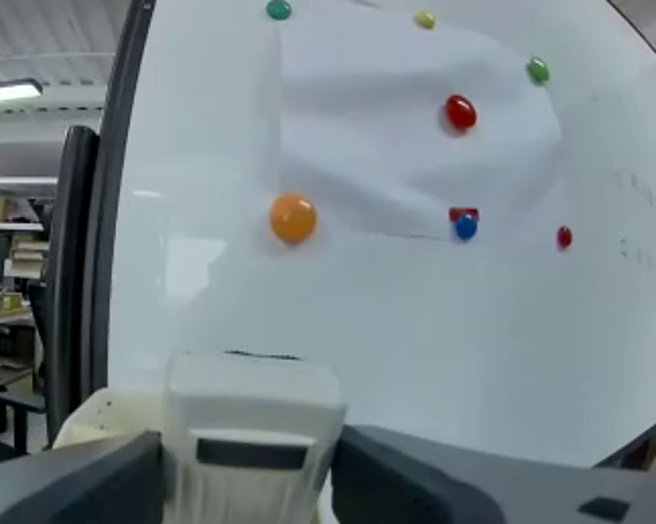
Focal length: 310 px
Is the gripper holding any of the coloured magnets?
No, the coloured magnets are all on the board, away from the gripper.

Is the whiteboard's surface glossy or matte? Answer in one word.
Glossy

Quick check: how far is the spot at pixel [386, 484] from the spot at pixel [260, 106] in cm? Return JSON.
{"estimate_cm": 21.8}

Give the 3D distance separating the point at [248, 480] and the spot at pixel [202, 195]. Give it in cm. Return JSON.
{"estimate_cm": 15.9}

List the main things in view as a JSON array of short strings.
["whiteboard", "white sheet of paper", "orange magnet", "red magnets", "blue magnet", "green magnets", "yellow magnet", "white and dark gripper parts", "ceiling light", "shelves"]

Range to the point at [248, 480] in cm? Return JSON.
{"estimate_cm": 8.8}

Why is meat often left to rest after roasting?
So it keeps more of its juices

